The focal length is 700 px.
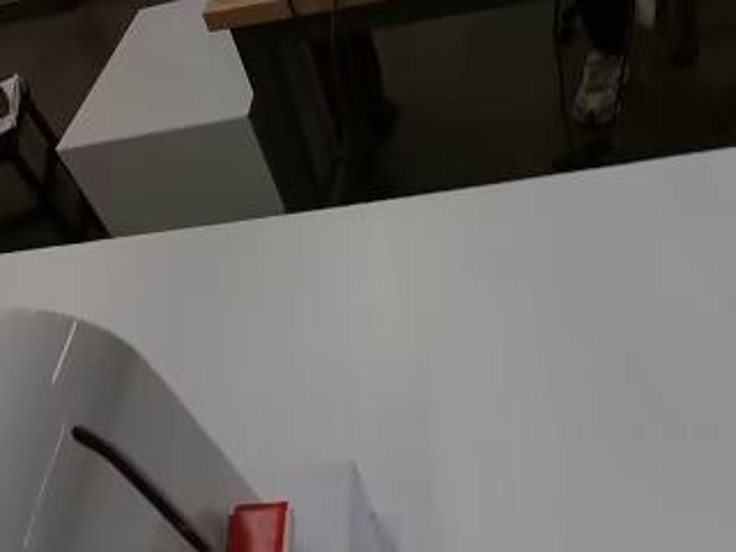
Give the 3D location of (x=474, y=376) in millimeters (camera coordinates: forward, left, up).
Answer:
(426, -63, -61)

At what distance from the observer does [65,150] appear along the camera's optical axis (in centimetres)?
132.3

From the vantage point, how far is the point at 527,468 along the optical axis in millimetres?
380

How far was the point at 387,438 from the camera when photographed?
1.348ft

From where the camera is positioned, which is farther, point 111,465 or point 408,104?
point 408,104

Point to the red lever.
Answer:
[258, 527]

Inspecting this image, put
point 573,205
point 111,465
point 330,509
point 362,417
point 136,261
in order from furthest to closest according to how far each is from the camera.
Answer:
point 136,261, point 573,205, point 362,417, point 330,509, point 111,465

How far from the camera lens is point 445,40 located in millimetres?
2286

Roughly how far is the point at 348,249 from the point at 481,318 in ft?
0.41

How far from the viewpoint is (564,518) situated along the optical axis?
0.36 metres

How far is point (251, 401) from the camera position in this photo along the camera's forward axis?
1.477 feet

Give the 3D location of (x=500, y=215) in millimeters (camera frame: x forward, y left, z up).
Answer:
(514, -95, 45)

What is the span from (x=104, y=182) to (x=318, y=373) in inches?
42.32

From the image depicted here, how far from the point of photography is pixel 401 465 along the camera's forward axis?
397mm

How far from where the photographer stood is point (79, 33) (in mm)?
3012

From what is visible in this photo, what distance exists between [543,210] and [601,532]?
23.6 centimetres

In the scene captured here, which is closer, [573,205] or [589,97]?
[573,205]

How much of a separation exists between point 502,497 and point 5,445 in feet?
0.89
